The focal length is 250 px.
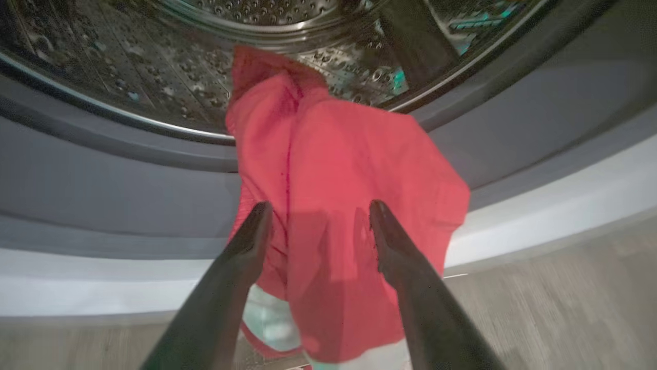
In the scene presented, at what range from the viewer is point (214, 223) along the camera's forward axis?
0.538 ft

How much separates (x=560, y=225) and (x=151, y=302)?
0.318m

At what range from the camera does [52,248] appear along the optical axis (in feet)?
0.383

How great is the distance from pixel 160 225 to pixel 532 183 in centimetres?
20.4

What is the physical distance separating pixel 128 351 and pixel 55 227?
428mm

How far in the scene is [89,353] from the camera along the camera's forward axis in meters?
0.387

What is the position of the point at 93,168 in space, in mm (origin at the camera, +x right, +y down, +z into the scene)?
(-131, -5, 138)

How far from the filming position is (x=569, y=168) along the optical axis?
117mm

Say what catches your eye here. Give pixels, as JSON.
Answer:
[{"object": "red garment", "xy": [349, 169]}]

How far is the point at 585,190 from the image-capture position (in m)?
0.142

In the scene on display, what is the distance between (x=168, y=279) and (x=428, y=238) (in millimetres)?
193

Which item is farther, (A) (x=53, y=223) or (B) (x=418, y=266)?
(A) (x=53, y=223)

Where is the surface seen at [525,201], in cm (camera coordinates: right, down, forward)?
(12.4, 1.5, 15.5)

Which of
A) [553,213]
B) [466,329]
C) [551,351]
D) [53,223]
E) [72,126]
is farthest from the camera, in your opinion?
[551,351]

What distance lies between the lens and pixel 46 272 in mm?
148

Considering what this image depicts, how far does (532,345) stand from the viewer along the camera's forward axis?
45.2 cm

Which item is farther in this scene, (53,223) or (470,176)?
(470,176)

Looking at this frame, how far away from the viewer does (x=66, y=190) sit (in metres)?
0.122
